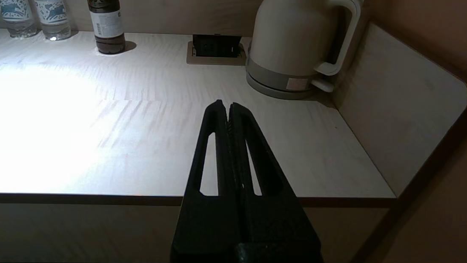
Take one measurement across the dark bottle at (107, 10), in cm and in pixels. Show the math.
Real size ≈ 6.0 cm
Endpoints: (91, 14), (119, 8)
Size in pixels = √((119 − 91)² + (14 − 8)²) = 29 px
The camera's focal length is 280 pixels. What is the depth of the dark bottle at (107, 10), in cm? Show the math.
Depth = focal length × real size ÷ size in pixels = 280 × 6.0 ÷ 29 = 57.9 cm
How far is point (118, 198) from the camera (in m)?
0.327
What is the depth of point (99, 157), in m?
0.371
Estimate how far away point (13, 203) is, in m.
0.328
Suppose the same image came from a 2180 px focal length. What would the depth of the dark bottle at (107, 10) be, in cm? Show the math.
Depth = focal length × real size ÷ size in pixels = 2180 × 6.0 ÷ 29 = 451.0 cm
